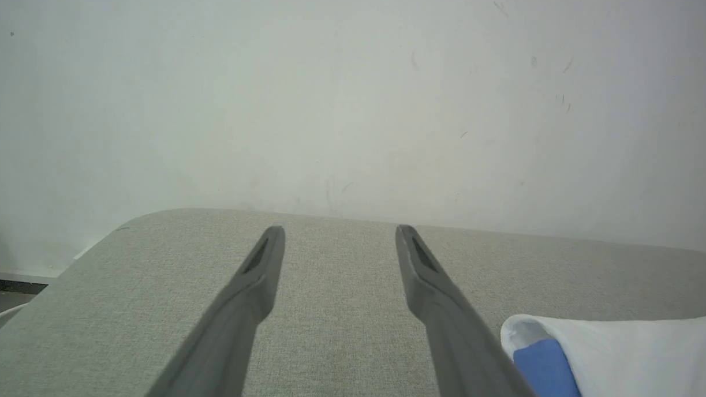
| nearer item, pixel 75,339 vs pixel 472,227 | Pixel 75,339. |
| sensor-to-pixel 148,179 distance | 0.535 m. |
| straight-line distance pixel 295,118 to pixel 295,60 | 0.093 m. |
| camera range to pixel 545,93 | 0.476 m. |
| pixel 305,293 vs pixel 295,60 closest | Pixel 305,293. |
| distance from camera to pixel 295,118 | 0.486 m. |
